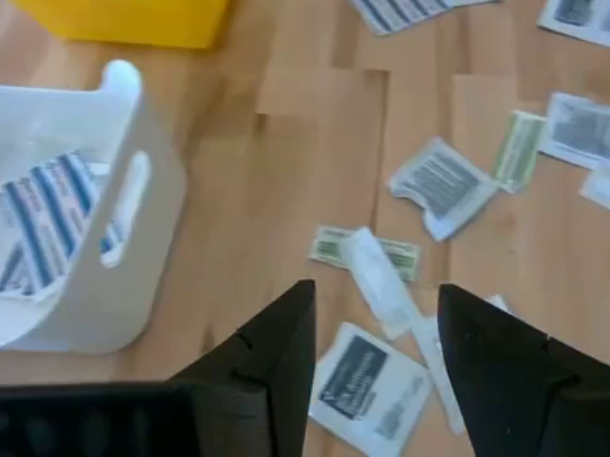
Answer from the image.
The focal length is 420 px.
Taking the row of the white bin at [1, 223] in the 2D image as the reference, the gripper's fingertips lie below it.
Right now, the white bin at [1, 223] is 26.4 centimetres from the gripper tips.
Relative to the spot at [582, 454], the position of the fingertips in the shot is higher.
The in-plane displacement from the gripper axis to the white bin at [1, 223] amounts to 22.0 centimetres to the left and 3.0 centimetres down.
